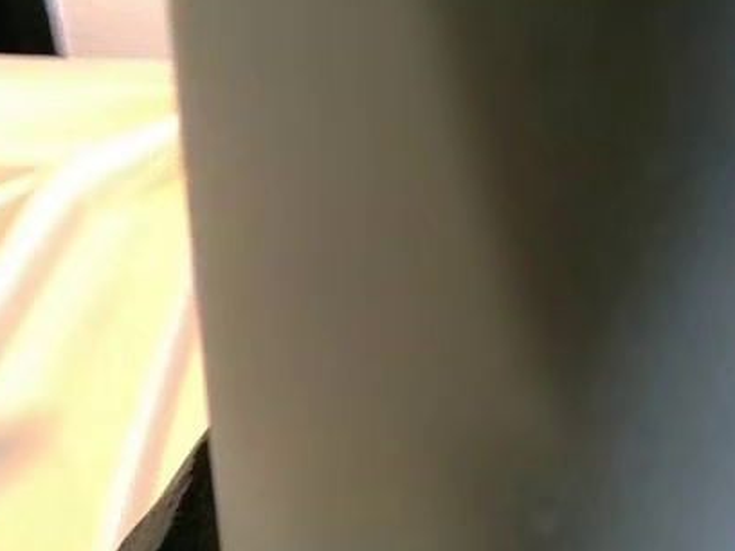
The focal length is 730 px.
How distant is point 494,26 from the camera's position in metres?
0.038

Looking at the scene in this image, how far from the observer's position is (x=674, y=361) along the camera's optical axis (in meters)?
0.044

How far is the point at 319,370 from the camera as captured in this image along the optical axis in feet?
0.159

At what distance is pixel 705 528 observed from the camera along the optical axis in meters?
0.048

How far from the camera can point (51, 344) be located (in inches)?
9.68

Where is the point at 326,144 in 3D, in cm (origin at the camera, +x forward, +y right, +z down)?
(4.7, -0.3, -0.8)

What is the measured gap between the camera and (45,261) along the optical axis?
0.951 ft

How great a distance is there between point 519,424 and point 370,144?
0.78 inches

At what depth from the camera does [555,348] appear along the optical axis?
4.4cm

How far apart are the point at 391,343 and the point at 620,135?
0.060 ft

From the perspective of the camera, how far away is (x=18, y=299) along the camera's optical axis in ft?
0.873

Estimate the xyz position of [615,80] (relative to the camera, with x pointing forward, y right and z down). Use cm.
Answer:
(3.8, 1.3, -1.0)

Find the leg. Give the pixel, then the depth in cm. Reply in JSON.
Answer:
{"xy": [525, 344], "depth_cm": 4.4}

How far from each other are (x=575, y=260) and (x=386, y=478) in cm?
2.0

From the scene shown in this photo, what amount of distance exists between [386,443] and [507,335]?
0.011 m
